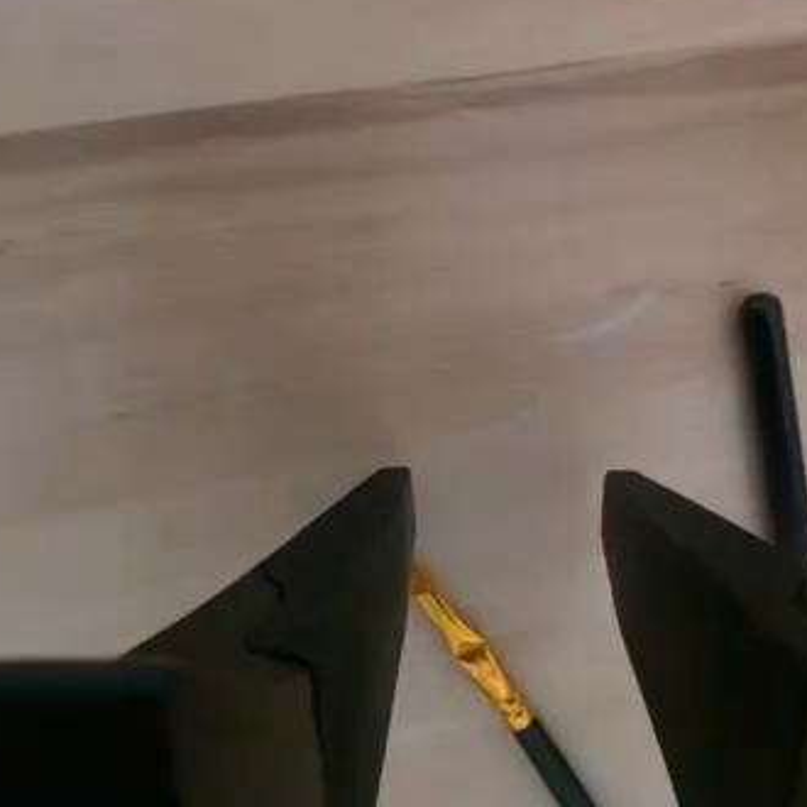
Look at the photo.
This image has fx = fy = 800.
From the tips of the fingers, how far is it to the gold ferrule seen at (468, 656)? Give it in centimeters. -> 2.3cm.
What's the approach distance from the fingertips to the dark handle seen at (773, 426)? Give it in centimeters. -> 0.9cm.
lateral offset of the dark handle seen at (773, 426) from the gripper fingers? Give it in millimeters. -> Right by 39mm.
